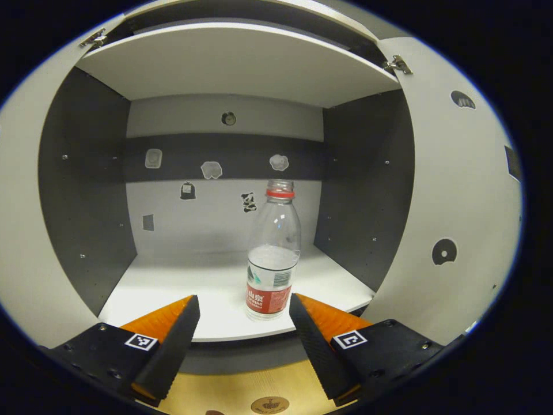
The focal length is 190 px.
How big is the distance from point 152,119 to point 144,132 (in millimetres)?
39

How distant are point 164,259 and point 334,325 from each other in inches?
16.62

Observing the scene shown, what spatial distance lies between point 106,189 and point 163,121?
8.38 inches

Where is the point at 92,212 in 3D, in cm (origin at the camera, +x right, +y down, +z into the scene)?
(-29.0, 0.8, 18.3)

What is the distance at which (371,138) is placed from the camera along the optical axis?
12.00 inches

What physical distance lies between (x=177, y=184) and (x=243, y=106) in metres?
0.26

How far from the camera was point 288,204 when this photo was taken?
8.29 inches

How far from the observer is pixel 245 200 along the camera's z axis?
0.43 metres

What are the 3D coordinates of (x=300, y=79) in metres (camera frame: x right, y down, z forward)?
(0.060, -0.271, 0.268)

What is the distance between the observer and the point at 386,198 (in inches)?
11.42

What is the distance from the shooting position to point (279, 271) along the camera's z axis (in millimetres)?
203

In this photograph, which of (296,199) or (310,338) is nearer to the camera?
(310,338)

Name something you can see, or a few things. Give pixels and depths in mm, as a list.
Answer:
- bottle [273, 253]: 203 mm

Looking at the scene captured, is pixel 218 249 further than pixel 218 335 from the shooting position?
Yes

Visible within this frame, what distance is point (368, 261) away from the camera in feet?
1.07

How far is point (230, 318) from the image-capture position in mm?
231

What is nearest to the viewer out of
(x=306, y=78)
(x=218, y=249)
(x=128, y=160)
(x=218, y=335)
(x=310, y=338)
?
(x=310, y=338)

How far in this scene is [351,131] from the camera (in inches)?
13.95
